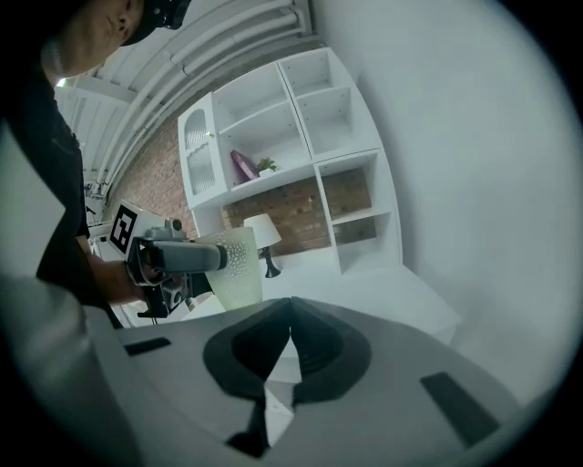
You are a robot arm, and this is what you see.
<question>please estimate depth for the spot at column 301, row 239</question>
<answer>approximately 90.1cm</answer>
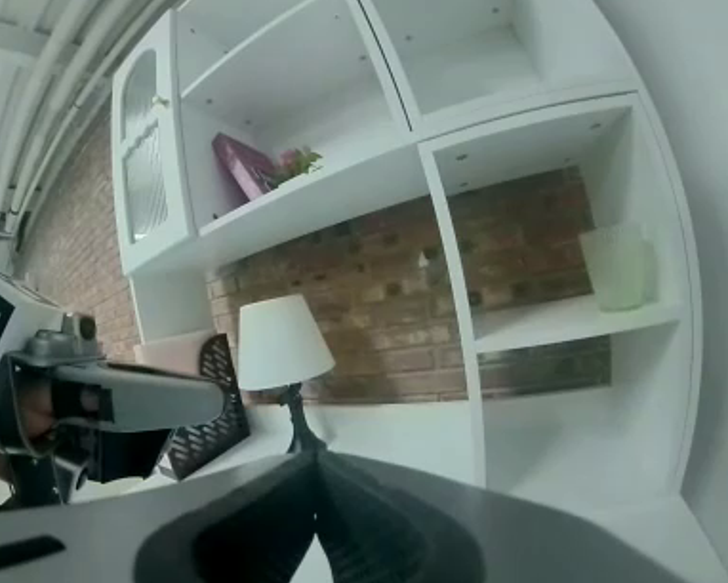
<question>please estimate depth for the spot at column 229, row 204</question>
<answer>approximately 55.8cm</answer>
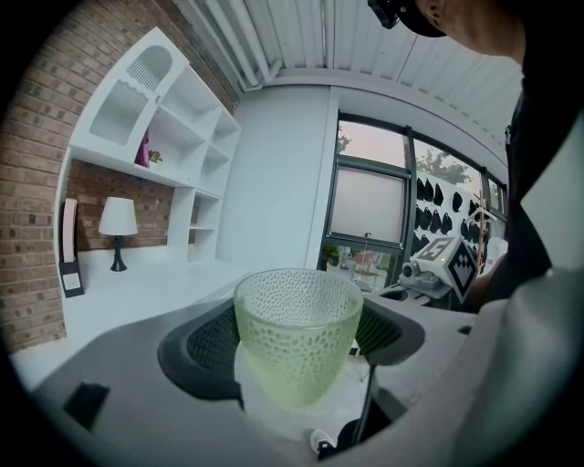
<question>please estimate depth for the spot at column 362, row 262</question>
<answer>approximately 132.7cm</answer>
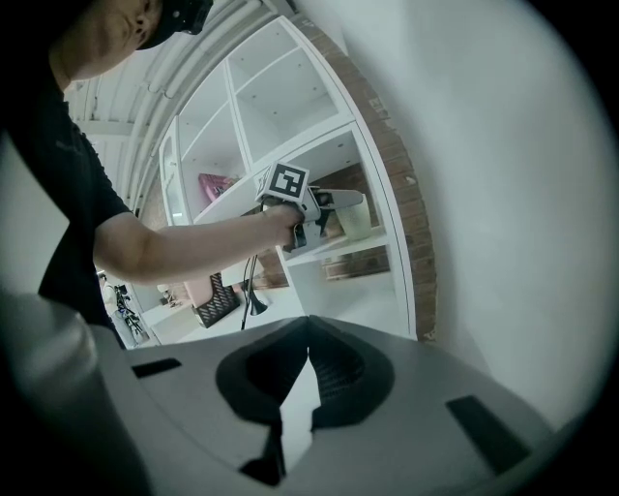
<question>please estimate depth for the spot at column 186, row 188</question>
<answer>approximately 51.0cm</answer>
